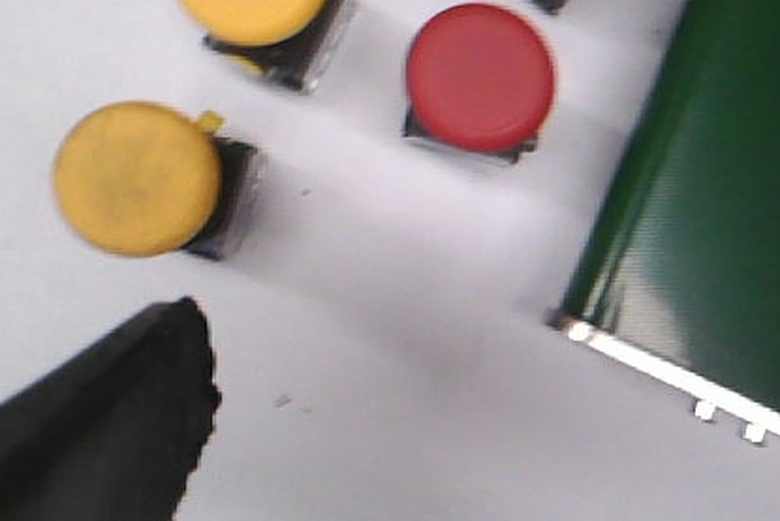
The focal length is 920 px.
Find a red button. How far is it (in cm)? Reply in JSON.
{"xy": [480, 64], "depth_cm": 22.8}
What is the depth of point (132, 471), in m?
0.09
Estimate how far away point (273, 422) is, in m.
0.29
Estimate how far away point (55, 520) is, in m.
0.08
